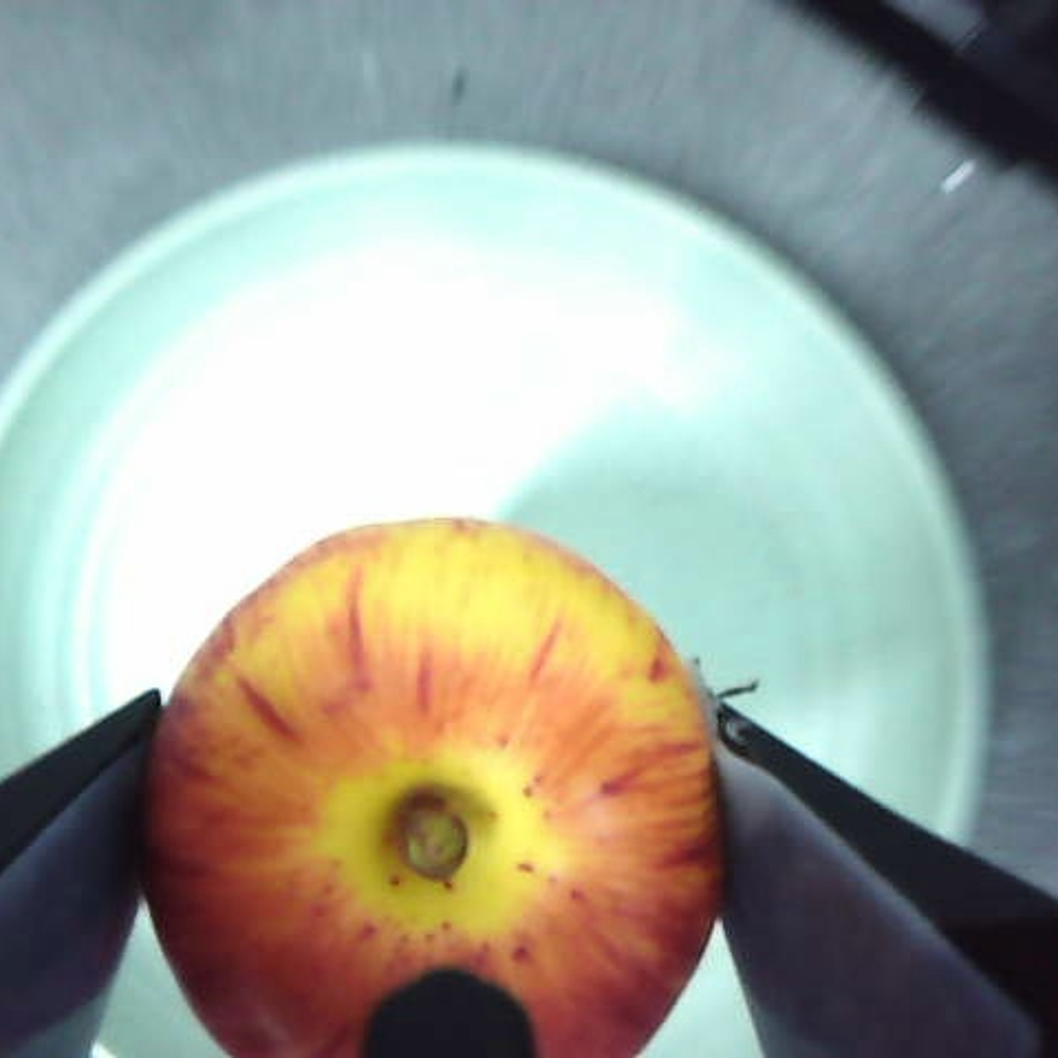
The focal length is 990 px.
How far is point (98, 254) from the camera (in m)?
0.231
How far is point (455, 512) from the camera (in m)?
0.213
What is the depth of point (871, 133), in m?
0.211
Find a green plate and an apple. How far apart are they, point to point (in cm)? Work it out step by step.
Green plate: pixel (461, 375), depth: about 21.2 cm
Apple: pixel (437, 781), depth: about 10.2 cm
Offset across the image: about 5.9 cm
Depth offset = 21.2 - 10.2 = 11.0 cm
Distance = sqrt(offset across the image^2 + depth offset^2) = sqrt(5.9^2 + 11.0^2) = 12.5 cm
